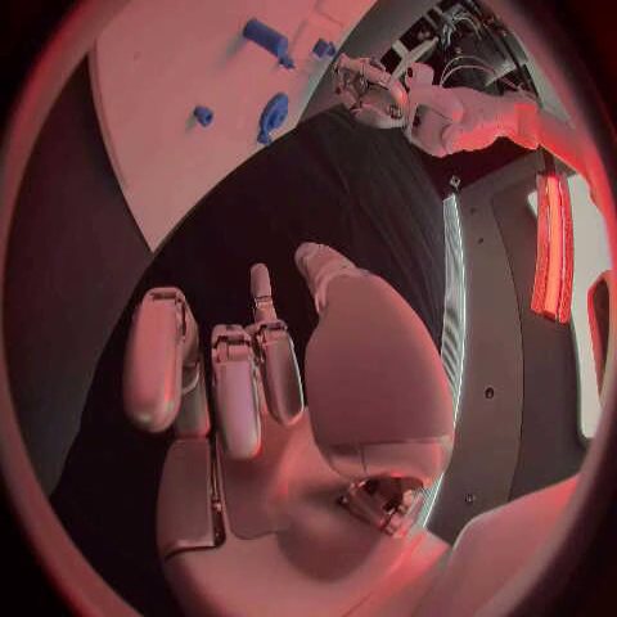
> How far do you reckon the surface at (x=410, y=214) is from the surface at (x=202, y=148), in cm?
~166.6 cm
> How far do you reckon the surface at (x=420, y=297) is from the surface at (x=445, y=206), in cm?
~198.9 cm
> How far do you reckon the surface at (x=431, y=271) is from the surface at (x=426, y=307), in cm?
~39.0 cm
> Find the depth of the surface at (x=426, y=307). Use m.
About 1.376 m.
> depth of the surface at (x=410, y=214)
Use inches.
The surface at (x=410, y=214) sits about 51.6 in away.
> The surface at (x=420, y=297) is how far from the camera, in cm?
It's 131.8 cm away.
